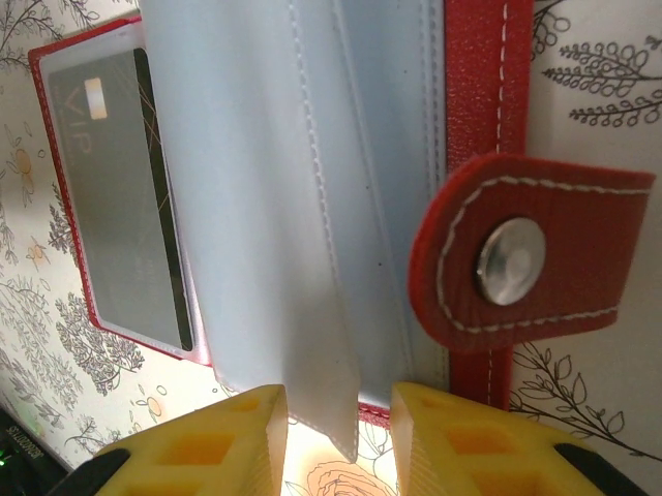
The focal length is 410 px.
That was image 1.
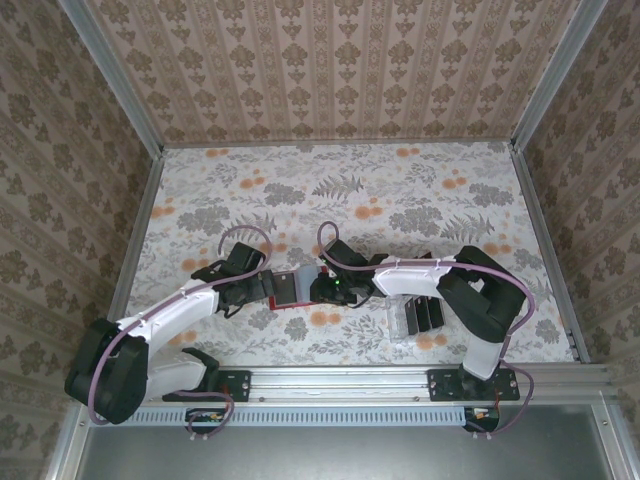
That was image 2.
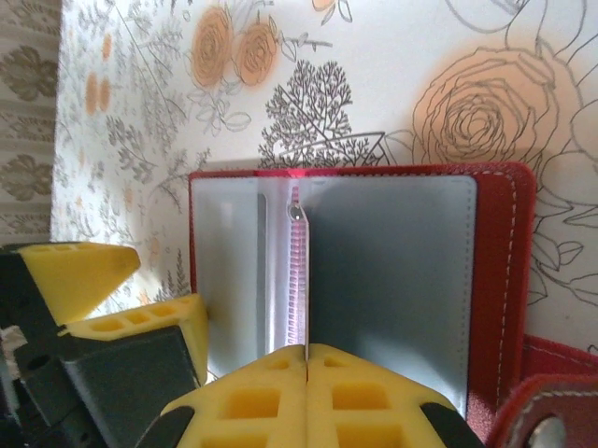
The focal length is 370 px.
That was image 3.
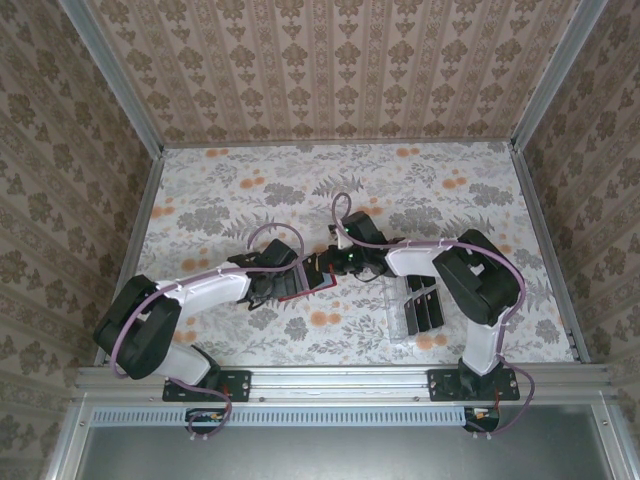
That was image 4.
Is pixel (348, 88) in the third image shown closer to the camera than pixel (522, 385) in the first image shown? no
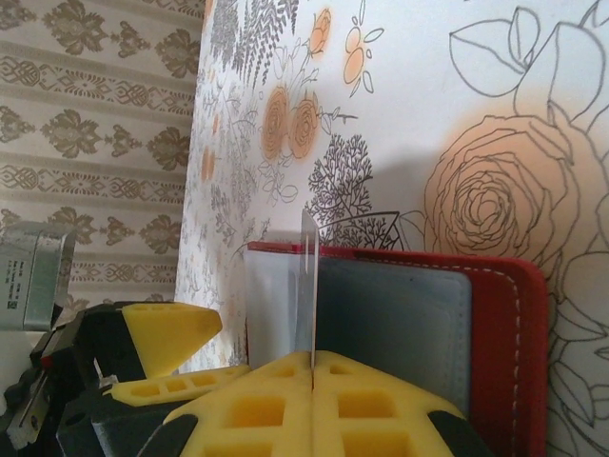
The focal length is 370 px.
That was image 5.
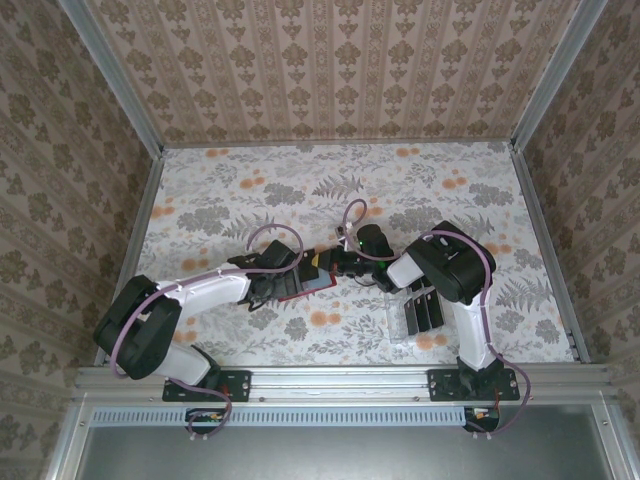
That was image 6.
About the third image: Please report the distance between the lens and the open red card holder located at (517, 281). about 8.3 centimetres
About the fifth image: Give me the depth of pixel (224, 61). about 34.0 centimetres
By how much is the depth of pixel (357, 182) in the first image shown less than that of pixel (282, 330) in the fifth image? 6.0 centimetres
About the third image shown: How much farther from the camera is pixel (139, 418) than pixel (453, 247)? about 3.7 centimetres
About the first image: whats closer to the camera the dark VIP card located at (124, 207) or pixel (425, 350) pixel (425, 350)
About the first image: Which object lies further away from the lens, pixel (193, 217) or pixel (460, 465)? pixel (193, 217)
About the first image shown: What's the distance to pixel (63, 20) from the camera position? about 13.3 centimetres
